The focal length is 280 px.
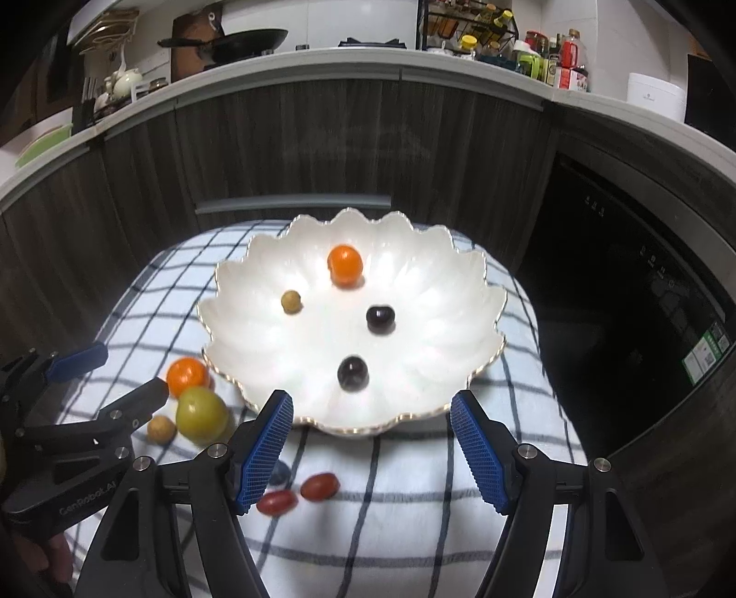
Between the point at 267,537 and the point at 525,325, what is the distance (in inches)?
13.40

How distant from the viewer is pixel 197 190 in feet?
2.147

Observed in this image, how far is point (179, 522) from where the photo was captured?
141 mm

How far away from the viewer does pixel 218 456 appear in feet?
0.227

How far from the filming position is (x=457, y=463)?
0.643 ft

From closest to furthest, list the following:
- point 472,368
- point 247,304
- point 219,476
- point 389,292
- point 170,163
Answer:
1. point 219,476
2. point 472,368
3. point 247,304
4. point 389,292
5. point 170,163

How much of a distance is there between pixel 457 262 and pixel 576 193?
441mm

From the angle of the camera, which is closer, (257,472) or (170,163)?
(257,472)

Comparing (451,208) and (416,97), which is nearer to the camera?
(416,97)

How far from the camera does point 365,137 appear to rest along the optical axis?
1.887 feet

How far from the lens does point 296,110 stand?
20.47 inches

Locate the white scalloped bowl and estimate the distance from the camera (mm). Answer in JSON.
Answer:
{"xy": [479, 285], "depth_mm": 272}

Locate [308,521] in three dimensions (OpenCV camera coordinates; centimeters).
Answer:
(-4.6, 14.8, 16.2)

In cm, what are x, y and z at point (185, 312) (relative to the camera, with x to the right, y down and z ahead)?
(-23.7, -0.6, 30.5)

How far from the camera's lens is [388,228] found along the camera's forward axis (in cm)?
34.9

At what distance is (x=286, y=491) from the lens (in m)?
0.170

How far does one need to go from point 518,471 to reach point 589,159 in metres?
0.639

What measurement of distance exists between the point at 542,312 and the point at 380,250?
0.538 m

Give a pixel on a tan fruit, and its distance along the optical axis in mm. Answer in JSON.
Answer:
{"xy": [291, 301], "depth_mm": 298}
